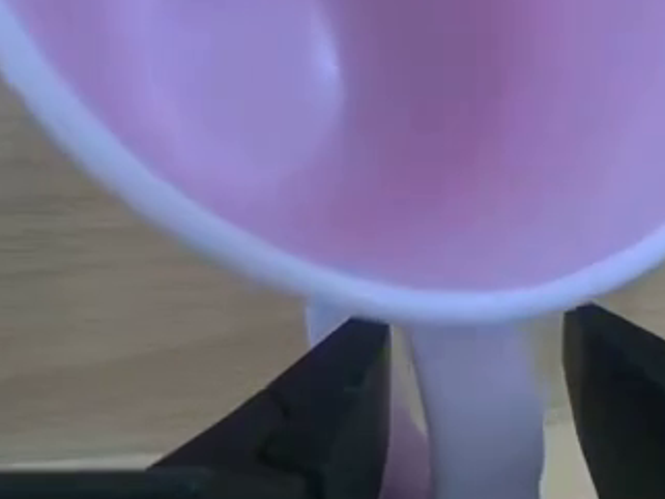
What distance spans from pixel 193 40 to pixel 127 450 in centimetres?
8.2

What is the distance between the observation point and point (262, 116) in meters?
0.14

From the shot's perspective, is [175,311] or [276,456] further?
[175,311]

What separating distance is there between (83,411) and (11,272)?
30 mm

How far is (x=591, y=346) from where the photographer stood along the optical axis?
0.292ft

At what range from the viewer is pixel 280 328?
148 millimetres

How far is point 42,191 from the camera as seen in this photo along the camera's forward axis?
0.443 feet

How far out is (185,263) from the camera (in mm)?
142

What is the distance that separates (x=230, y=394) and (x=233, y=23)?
0.248 ft

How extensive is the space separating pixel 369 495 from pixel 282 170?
0.226 ft

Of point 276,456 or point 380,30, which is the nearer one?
point 276,456

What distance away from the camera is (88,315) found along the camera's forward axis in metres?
0.14

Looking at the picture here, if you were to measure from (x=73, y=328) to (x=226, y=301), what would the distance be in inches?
1.15

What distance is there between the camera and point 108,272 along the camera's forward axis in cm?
13.9

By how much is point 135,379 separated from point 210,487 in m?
0.11

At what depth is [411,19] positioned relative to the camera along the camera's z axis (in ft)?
0.42

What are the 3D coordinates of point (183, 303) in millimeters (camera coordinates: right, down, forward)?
(-30, 11, 142)

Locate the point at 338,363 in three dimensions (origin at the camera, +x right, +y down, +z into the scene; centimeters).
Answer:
(0.1, 1.4, 8.4)

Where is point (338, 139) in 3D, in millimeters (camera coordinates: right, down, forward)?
(2, -22, 136)

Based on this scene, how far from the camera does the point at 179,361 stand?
14.3 cm
